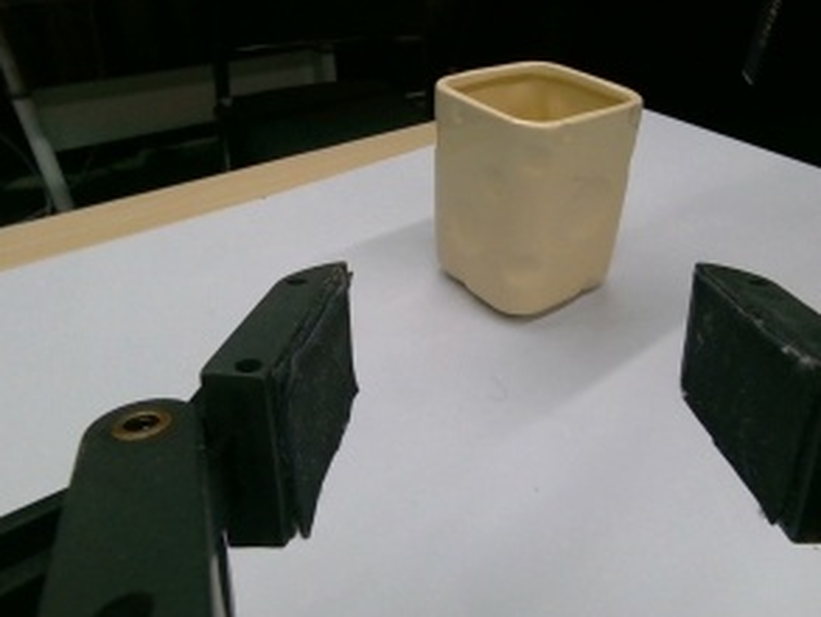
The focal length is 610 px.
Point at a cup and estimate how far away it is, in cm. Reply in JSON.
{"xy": [516, 217], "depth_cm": 28.6}
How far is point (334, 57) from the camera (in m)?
1.73
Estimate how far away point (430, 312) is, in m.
0.33
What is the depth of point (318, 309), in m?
0.09
